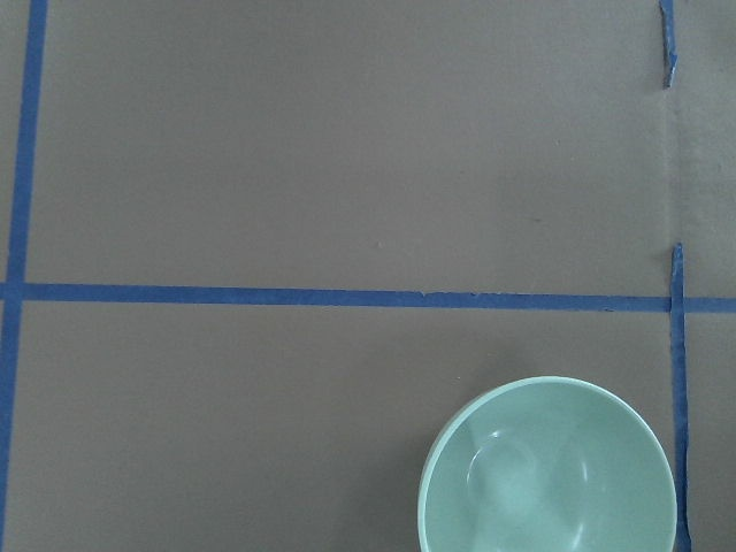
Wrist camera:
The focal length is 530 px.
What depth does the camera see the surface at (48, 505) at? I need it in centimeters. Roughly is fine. 29cm
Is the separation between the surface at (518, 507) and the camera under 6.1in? no
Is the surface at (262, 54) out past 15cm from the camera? yes
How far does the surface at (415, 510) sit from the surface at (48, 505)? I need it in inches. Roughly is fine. 8in
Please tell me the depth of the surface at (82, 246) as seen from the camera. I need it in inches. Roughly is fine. 12in
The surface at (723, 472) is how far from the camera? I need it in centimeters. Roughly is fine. 34cm
